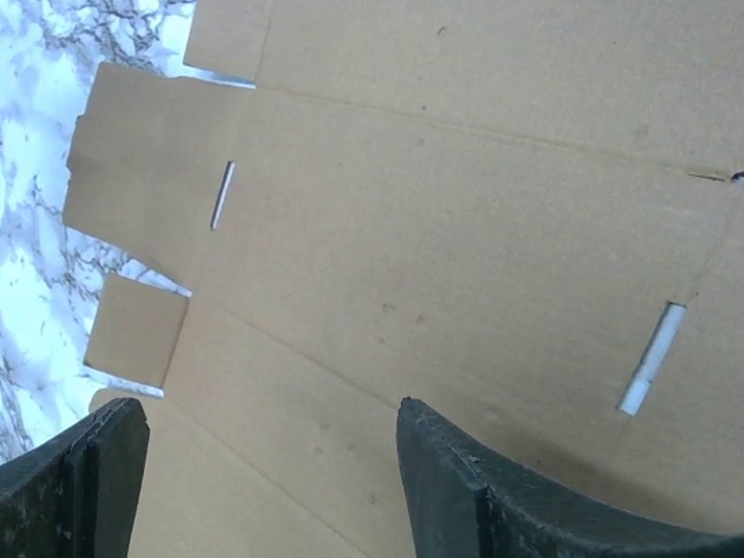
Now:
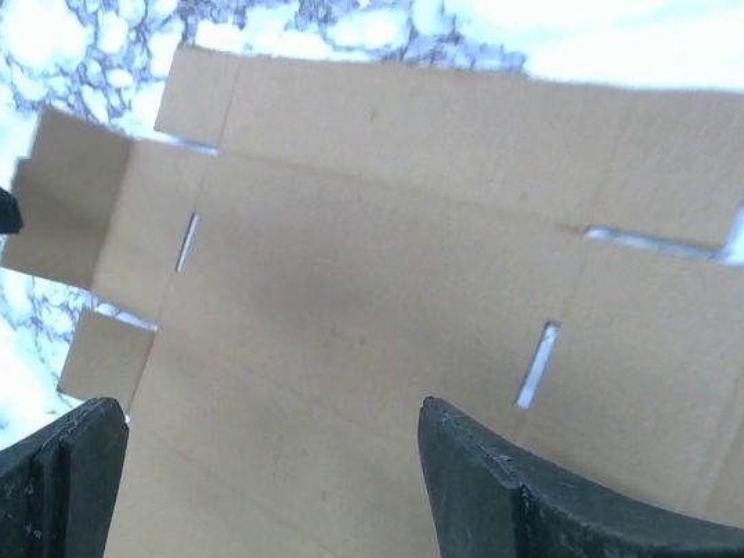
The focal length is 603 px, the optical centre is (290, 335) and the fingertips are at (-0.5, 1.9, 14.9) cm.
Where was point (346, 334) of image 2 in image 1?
[402, 310]
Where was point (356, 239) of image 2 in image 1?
[416, 191]
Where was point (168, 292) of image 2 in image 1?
[201, 251]
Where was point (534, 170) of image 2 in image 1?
[660, 96]
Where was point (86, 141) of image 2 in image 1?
[130, 90]
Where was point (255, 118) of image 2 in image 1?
[297, 43]
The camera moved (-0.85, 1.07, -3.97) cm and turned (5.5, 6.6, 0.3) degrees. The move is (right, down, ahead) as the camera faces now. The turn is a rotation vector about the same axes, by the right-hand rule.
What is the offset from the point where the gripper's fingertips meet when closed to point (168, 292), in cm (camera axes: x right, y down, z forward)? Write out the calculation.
In image 1: (201, 251)
Lens distortion: small
Corrected for the turn = (201, 251) rotated by (-5.5, -6.6, -0.3) degrees = (129, 309)
Shift in x = 129 - 168 = -39 px
Pixels from centre = 129 - 290 = -161 px
Depth = (focal length * move right - pixels from centre * move ahead) / shift = (603 * (-0.85) - (-161) * (-3.97)) / (-39) = (-512.55 - 639.17) / (-39) = -1151.72 / (-39) = 29.5 cm
Right of the camera = (x - centre x) * depth / focal length = (168 - 290) * 29.5 / 603 = -6.0 cm
Down from the camera = (y - centre y) * depth / focal length = (292 - 335) * 29.5 / 603 = -2.1 cm
From the fingertips = (right, down, depth) - fingertips = (-6.0, -2.1, 29.5) - (-0.5, 1.9, 14.9) = (-5.5, -4.0, 14.6) cm
Between the fingers? no
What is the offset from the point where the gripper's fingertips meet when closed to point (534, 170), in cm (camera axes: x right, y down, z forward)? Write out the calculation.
In image 1: (660, 96)
Lens distortion: small
Corrected for the turn = (660, 96) rotated by (-5.5, -6.6, -0.3) degrees = (560, 171)
Shift in x = 560 - 534 = 26 px
Pixels from centre = 560 - 290 = 270 px
Depth = (focal length * move right - pixels from centre * move ahead) / shift = (603 * (-0.85) - 270 * (-3.97)) / 26 = (-512.55 - (-1071.9)) / 26 = 559.35 / 26 = 21.5 cm
Right of the camera = (x - centre x) * depth / focal length = (534 - 290) * 21.5 / 603 = 8.7 cm
Down from the camera = (y - centre y) * depth / focal length = (170 - 335) * 21.5 / 603 = -5.9 cm
From the fingertips = (right, down, depth) - fingertips = (8.7, -5.9, 21.5) - (-0.5, 1.9, 14.9) = (9.2, -7.8, 6.6) cm
Between the fingers? no
